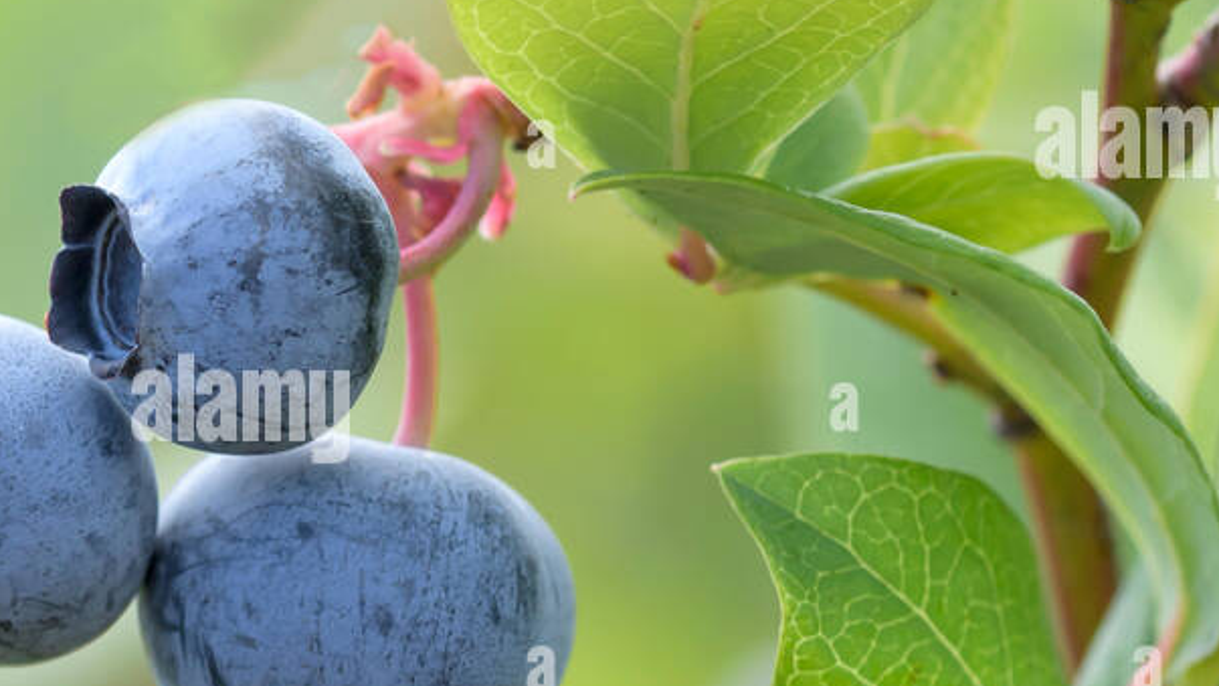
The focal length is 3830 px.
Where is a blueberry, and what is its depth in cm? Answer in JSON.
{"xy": [356, 622], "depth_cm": 14.2}
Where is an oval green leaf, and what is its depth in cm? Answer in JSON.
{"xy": [1005, 349], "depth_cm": 14.4}
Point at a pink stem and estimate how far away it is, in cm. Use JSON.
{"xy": [421, 367], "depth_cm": 15.3}
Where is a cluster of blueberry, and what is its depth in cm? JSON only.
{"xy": [251, 543], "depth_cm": 14.2}
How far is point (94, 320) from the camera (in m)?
0.14
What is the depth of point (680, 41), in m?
0.14
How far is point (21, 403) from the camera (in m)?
0.14
